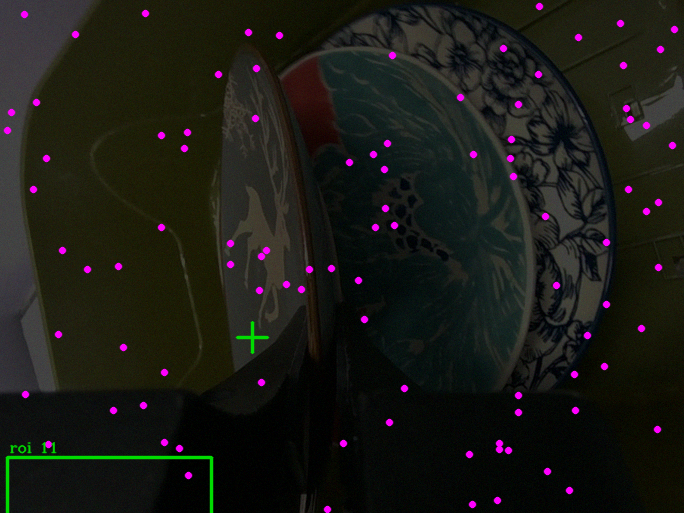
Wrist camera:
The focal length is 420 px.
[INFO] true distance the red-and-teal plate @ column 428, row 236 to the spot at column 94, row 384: 24 centimetres.
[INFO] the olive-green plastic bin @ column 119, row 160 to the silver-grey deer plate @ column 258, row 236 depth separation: 9 centimetres.
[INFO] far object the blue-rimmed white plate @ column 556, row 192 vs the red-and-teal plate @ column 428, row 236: The red-and-teal plate.
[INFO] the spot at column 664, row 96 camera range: 19 centimetres.
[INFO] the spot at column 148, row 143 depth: 31 centimetres.
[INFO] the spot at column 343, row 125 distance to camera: 23 centimetres.
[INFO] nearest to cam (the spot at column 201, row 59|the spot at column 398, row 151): The spot at column 398, row 151.
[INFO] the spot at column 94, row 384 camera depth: 28 centimetres.
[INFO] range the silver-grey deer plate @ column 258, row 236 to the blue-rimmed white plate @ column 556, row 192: 14 centimetres.
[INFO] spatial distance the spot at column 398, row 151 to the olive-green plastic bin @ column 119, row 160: 22 centimetres.
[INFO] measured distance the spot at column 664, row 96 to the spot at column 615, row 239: 9 centimetres.
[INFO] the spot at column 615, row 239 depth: 15 centimetres.
